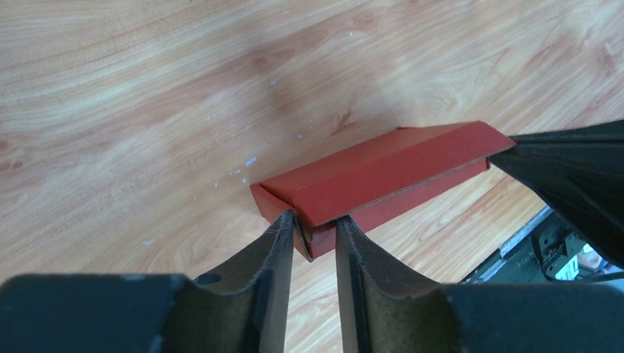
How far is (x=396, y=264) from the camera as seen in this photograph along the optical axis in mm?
87

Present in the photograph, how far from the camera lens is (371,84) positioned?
24.0 cm

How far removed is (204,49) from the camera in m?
0.19

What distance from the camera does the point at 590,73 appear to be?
35.8 cm

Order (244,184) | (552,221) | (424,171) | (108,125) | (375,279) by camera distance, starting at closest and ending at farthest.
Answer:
(375,279), (424,171), (108,125), (244,184), (552,221)

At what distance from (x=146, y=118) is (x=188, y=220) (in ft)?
0.21

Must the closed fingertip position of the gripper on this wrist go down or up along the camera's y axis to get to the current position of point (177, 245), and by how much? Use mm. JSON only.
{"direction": "down", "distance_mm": 24}

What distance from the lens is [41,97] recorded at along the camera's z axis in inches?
6.26

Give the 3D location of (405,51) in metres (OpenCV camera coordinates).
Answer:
(0.069, -0.101, 0.248)

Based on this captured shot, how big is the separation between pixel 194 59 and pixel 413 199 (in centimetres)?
14.8

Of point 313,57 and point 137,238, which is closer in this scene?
point 137,238

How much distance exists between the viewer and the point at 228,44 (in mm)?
192

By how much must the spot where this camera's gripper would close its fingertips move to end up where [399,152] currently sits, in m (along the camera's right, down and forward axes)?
(0.042, -0.031, 0.008)

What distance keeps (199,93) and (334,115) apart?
3.63 inches

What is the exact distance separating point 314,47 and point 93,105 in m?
0.14

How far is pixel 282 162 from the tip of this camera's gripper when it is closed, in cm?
7.9

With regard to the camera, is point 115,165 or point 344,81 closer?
point 115,165

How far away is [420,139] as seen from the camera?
17.4cm

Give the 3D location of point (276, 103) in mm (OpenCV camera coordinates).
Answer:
(-27, -50, 211)

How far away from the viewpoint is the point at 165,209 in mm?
192

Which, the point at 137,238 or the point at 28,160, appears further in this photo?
the point at 137,238

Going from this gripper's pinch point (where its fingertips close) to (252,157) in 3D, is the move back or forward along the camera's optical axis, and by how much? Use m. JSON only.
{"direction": "forward", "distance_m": 0.060}

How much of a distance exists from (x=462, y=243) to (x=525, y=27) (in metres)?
0.22

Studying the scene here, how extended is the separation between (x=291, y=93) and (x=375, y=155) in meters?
0.08

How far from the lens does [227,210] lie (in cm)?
20.9

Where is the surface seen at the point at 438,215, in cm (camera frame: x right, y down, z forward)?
(11.1, 3.3, 29.2)

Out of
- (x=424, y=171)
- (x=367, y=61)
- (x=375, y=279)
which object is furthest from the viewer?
(x=367, y=61)
